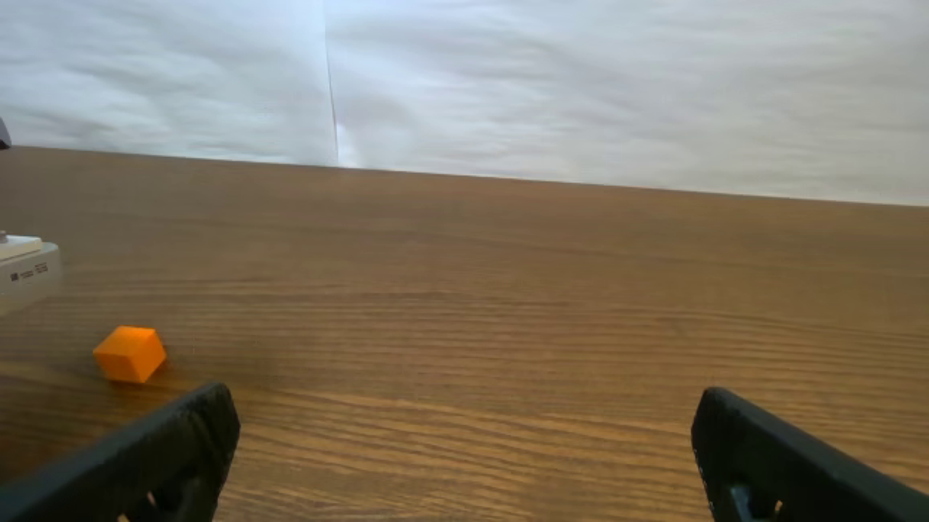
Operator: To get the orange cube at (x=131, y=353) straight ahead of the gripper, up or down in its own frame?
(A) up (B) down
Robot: B
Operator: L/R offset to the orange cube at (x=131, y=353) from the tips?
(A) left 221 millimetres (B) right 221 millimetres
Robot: A
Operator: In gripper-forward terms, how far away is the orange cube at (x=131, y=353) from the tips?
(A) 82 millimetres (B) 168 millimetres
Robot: B
